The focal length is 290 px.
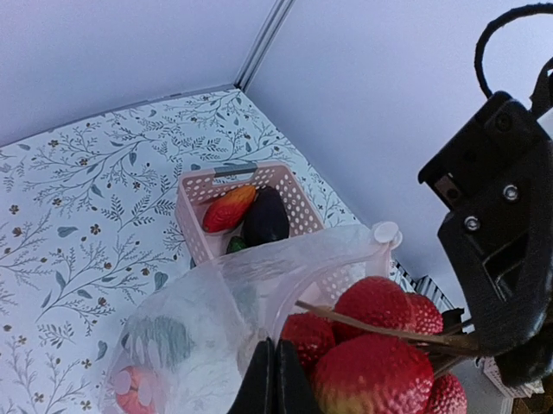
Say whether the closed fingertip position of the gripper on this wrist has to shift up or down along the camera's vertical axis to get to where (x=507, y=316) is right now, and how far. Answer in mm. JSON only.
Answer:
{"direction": "up", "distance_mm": 22}

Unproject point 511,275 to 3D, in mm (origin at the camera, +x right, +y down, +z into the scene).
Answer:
(89, 27, 84)

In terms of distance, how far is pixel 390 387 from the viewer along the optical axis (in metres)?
0.062

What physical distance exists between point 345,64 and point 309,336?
645 millimetres

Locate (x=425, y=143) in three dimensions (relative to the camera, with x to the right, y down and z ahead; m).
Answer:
(0.323, -0.128, 0.563)

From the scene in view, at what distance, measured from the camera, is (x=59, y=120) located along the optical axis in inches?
17.48

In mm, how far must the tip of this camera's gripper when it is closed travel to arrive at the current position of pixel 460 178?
111

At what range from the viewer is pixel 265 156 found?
646 millimetres

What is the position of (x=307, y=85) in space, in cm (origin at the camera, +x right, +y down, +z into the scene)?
(8.3, -29.0, 68.5)

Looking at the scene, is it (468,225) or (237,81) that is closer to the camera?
(468,225)

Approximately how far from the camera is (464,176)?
0.385 feet

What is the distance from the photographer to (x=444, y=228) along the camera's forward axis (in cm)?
11.1

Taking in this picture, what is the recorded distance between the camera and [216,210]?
45.5cm

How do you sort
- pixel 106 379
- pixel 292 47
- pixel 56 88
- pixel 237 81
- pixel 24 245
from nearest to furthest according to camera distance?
pixel 106 379 → pixel 24 245 → pixel 56 88 → pixel 292 47 → pixel 237 81

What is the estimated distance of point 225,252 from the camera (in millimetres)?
462

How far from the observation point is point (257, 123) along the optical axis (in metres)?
0.705

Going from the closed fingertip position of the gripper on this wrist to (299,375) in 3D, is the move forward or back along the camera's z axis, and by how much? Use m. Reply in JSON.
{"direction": "back", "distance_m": 0.023}

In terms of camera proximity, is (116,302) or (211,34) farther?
(211,34)

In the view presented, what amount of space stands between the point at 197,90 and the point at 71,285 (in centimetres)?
55.2

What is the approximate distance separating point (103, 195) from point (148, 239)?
106mm

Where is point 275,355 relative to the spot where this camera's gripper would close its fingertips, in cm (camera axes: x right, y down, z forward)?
(0.0, -0.4, -1.0)

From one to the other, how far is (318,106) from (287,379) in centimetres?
69.1

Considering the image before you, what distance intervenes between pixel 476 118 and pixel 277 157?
0.573 metres

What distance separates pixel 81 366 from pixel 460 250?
15.86 inches

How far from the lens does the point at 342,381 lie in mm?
68

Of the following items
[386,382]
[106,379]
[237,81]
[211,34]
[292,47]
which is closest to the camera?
[386,382]

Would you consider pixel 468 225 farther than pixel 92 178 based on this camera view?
No
